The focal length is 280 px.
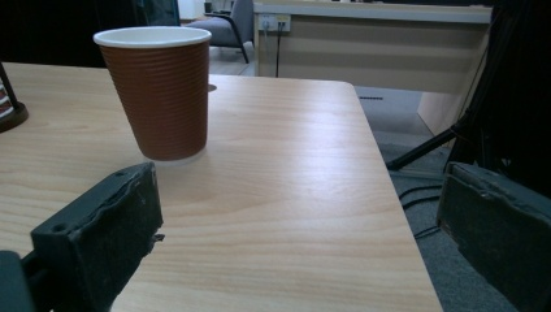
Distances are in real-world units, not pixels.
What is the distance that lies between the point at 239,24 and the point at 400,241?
3532 millimetres

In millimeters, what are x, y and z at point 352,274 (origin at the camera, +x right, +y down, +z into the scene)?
(46, 71, 167)

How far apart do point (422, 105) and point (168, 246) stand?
2.250 meters

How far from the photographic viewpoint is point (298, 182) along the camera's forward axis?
0.245 meters

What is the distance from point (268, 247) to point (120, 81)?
0.167 meters

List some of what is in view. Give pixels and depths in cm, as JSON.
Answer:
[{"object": "cup", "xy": [159, 91], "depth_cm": 21.5}]

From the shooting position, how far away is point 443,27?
140.3cm

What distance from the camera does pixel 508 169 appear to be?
1.199 m

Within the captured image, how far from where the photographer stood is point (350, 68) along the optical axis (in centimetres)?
156.8

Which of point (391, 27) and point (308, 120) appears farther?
point (391, 27)

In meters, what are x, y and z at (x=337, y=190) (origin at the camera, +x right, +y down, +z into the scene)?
(0.052, 0.029, 0.236)

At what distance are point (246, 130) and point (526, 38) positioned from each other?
1218mm

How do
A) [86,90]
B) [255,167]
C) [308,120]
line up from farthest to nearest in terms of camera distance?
[86,90] → [308,120] → [255,167]

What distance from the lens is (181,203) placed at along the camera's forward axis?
0.217 metres

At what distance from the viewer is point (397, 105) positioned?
2.286 m

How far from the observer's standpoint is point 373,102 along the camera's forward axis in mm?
2354

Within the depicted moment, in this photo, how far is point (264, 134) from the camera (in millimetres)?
323

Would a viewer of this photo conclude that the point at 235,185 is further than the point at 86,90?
No
